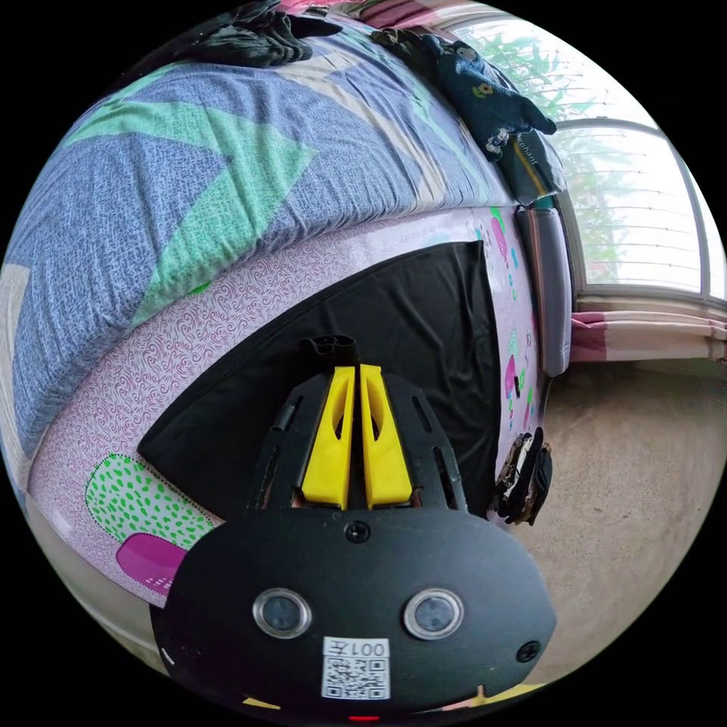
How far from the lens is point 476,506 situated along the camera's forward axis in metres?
0.625

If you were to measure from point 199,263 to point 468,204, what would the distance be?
0.491 m

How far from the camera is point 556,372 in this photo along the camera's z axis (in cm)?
103.7

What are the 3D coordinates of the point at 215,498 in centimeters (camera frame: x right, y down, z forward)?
(-15.2, 13.1, 15.9)

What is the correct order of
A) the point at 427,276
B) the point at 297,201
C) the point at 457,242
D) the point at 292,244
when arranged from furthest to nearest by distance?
1. the point at 457,242
2. the point at 427,276
3. the point at 292,244
4. the point at 297,201

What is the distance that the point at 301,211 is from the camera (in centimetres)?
14.2

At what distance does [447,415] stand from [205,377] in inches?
15.57

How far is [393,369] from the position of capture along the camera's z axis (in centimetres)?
29.4

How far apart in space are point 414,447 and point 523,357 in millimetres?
986

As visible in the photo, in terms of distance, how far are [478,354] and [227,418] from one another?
49.4cm

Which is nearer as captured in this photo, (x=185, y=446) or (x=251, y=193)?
(x=251, y=193)

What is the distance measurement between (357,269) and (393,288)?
0.060m

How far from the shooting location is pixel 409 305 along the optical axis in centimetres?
30.4

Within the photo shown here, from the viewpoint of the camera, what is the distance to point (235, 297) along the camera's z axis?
0.167m

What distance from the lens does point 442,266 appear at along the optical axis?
353 millimetres

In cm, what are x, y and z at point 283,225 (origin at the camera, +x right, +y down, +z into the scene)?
(-6.4, -11.1, 13.7)

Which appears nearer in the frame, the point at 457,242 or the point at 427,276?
the point at 427,276

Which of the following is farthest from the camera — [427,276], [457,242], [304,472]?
[457,242]

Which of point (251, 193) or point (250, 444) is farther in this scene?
point (250, 444)

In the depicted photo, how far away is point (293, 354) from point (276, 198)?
0.143m

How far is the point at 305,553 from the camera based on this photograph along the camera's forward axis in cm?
4.0

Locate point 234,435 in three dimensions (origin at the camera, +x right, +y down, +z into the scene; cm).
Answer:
(-12.5, 6.4, 17.5)

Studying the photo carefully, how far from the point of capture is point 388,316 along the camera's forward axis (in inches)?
11.07
